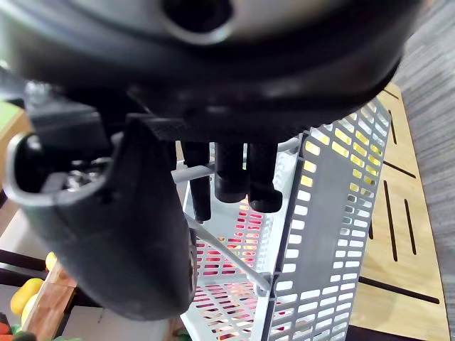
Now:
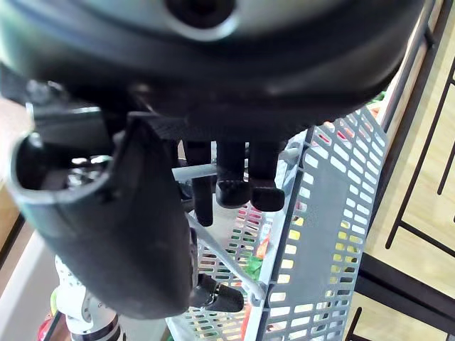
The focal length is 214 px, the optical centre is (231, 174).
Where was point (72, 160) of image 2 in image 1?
moved
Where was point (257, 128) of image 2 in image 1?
on the gripper
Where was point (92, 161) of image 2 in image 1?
moved
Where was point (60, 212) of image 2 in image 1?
on the gripper
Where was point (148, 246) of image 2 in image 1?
on the gripper
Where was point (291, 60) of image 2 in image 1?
on the gripper
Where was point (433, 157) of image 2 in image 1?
hidden
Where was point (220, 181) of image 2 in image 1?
moved
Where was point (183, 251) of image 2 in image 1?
on the gripper
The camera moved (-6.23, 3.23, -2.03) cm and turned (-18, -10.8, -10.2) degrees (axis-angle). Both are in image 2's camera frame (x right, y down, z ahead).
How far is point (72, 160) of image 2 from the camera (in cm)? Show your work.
Match in image 1: it moved, so can't triangulate
Depth by eye: about 5.8 cm
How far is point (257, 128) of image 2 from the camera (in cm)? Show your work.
Match in image 1: it moves with the camera, so can't triangulate
Depth by eye: about 6.7 cm
